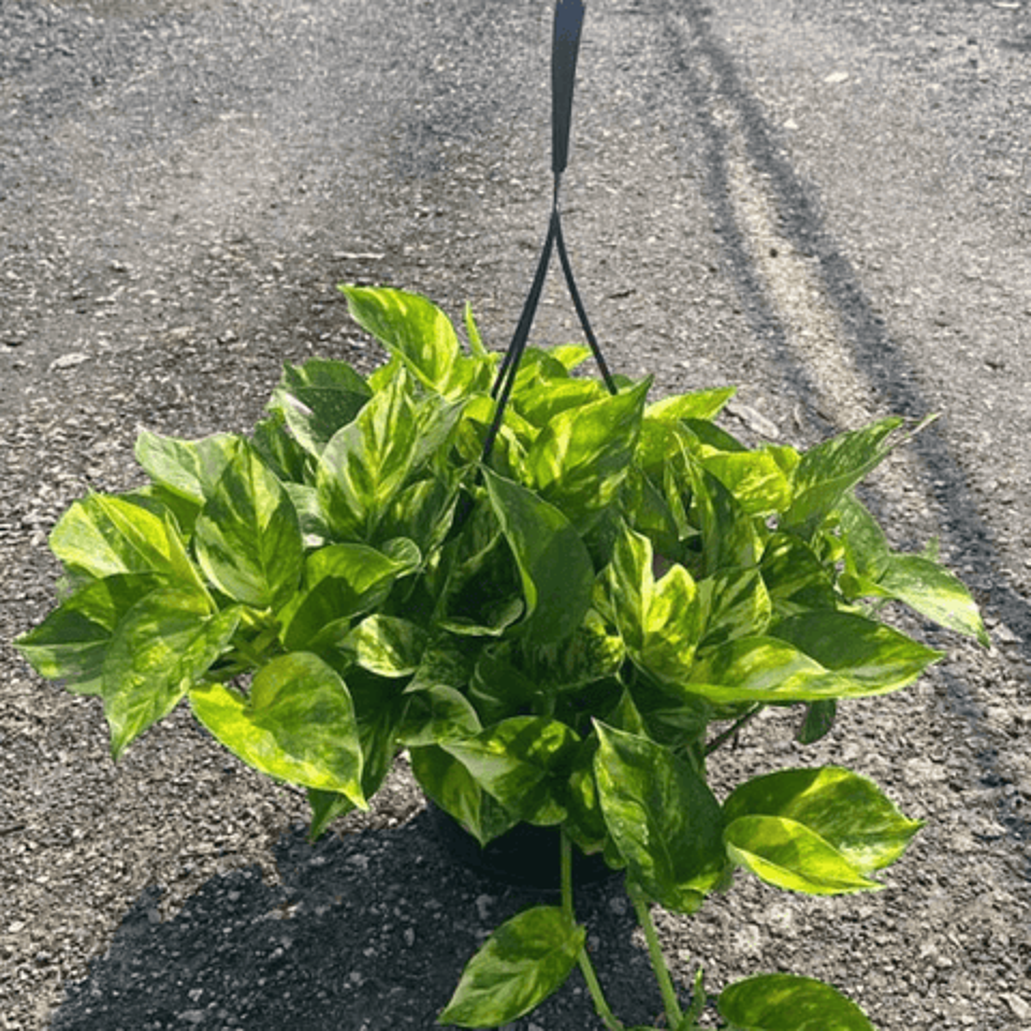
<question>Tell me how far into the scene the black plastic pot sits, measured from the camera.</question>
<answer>The photo places the black plastic pot at a depth of 153 cm.</answer>
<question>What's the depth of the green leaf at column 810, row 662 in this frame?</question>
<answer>Measured from the camera, the green leaf at column 810, row 662 is 122 cm away.</answer>
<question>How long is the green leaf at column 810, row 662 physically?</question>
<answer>At full length, the green leaf at column 810, row 662 measures close to 16 cm.</answer>
